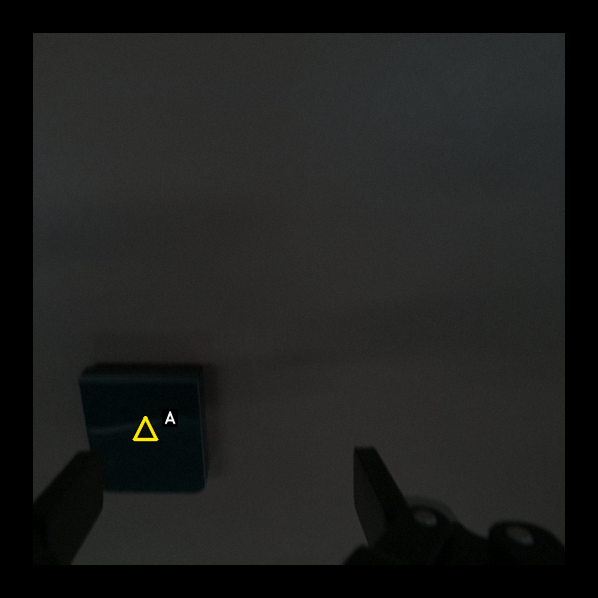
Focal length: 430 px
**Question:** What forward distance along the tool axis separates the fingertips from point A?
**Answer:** 0.085m.

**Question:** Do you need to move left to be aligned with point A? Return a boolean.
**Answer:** True

